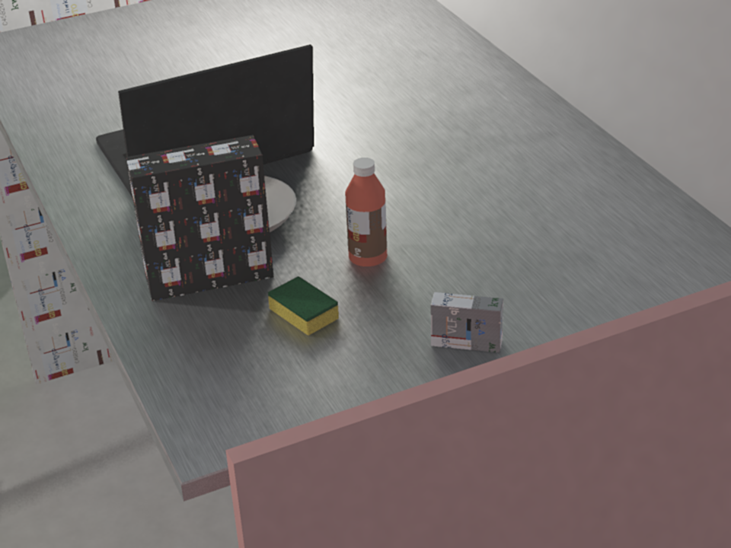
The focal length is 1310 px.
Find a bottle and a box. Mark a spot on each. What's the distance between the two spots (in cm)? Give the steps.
Bottle: pixel (365, 215), depth ~ 182.8 cm
Box: pixel (202, 216), depth ~ 177.5 cm
Gap in the image plane ~ 22.2 cm
Depth gap = 182.8 - 177.5 = 5.3 cm
Straight-line distance = sqrt(gap in the image plane**2 + depth gap**2) = sqrt(22.2**2 + 5.3**2) = 22.8 cm
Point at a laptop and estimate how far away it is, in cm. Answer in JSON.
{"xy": [220, 109], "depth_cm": 201.6}
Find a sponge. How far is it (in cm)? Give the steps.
Location: (303, 305)
Edges: (290, 323), (315, 287)
Size in pixels = sqrt((315 - 290)**2 + (323 - 287)**2) = 44 px
Actual size ~ 6.3 cm
Distance from the camera = focal length * actual size / size in pixels = 1310 * 6.3 / 44 = 187.6 cm
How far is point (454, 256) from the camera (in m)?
1.890
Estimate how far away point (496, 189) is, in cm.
203.4
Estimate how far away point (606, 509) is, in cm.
143.3
